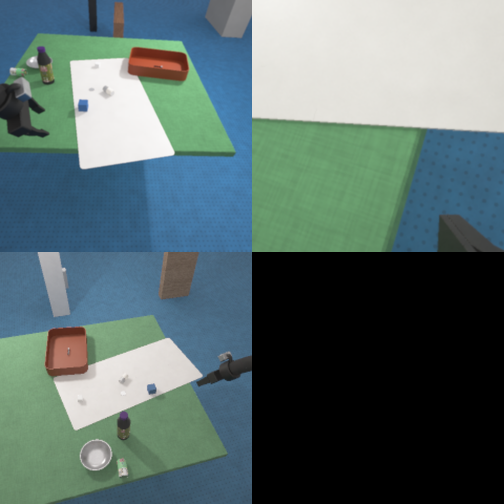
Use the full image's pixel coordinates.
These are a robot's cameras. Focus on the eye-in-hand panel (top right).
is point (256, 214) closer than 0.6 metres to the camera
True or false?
True
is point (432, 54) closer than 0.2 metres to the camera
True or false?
False
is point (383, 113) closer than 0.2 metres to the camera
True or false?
False
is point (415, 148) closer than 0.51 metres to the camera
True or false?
True
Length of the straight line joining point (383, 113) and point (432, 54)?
Roughly 0.055 metres
